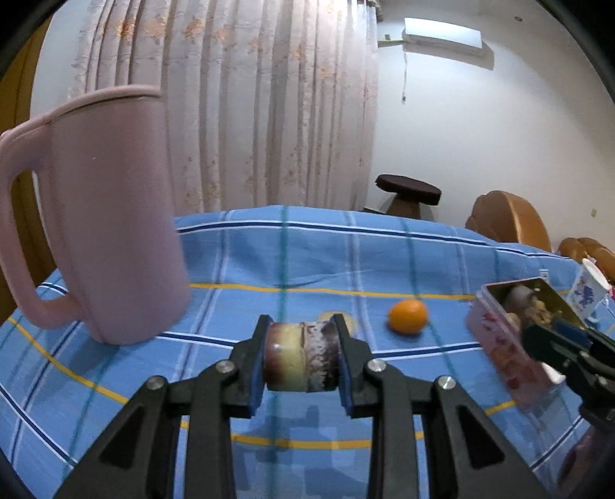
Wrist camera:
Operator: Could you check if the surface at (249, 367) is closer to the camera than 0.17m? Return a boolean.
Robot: True
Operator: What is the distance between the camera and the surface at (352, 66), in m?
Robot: 1.393m.
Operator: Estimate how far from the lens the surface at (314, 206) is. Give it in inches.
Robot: 64.5in.
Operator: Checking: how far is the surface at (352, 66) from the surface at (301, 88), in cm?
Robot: 80.2cm.
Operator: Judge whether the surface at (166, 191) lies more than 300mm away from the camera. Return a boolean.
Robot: False
